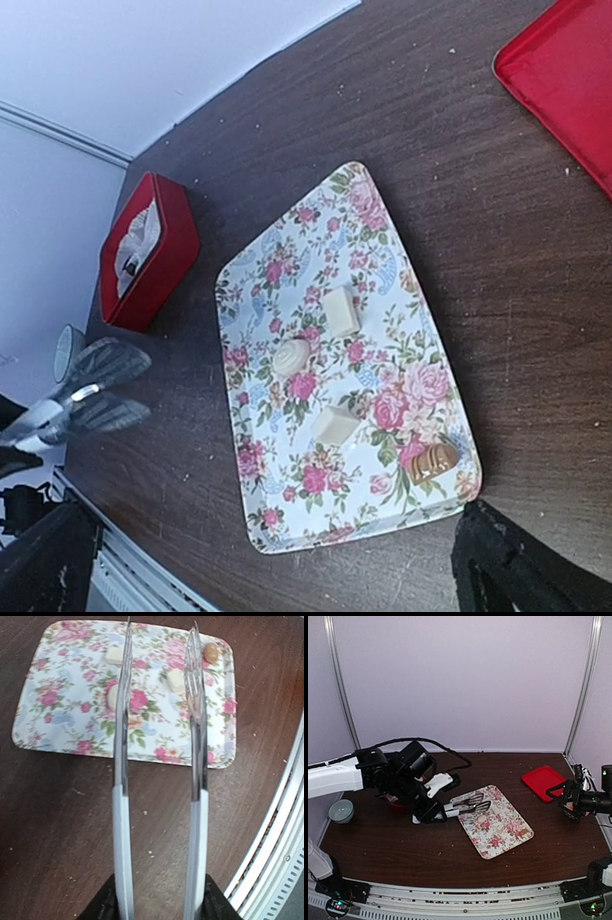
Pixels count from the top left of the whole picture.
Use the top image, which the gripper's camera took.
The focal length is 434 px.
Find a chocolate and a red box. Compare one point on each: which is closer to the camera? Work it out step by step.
Chocolate: pixel (340, 310), depth ≈ 32.7 cm
Red box: pixel (170, 236), depth ≈ 53.1 cm
Comparison: 32.7 < 53.1
Closer: chocolate
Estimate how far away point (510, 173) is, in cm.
26.3
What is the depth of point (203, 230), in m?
0.57
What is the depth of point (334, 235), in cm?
37.5
